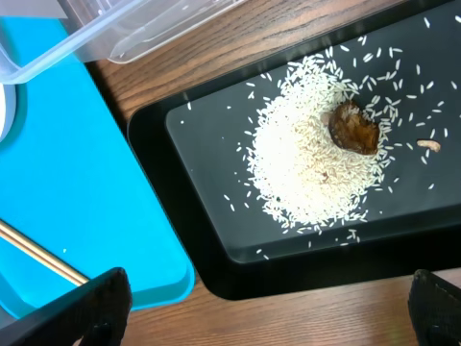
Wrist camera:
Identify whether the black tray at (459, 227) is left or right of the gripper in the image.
It's right for the black tray at (459, 227).

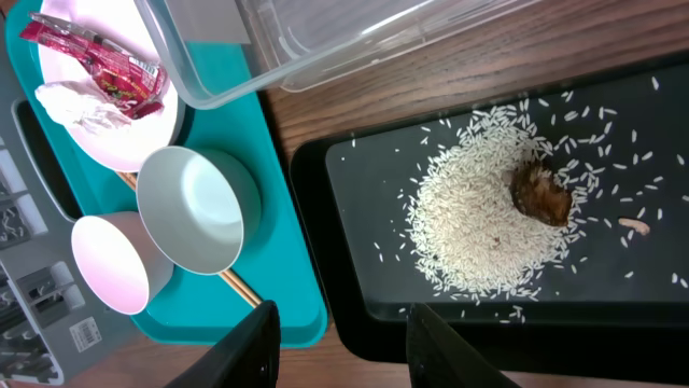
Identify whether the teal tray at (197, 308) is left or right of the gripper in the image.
It's left for the teal tray at (197, 308).

